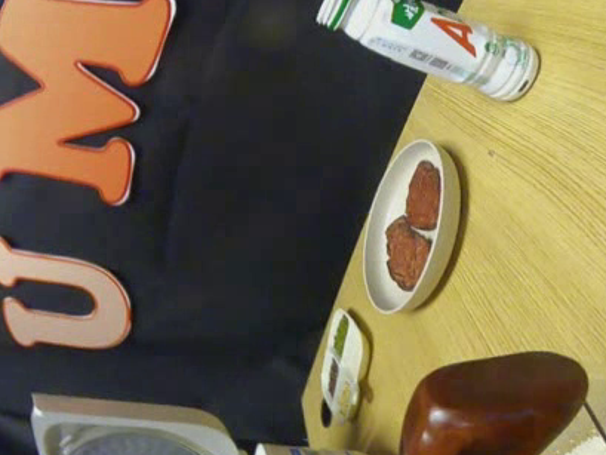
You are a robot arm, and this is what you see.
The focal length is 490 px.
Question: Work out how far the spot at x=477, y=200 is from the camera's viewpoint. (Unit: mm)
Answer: approximately 419 millimeters

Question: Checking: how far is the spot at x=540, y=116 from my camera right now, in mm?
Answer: approximately 346 millimeters

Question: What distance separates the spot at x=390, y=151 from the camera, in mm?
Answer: approximately 774 millimeters

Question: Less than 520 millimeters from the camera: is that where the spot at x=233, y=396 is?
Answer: no

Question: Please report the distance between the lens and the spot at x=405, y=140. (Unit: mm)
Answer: approximately 662 millimeters

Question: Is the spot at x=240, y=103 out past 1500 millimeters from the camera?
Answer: no

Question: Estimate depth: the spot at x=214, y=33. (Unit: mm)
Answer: approximately 651 millimeters

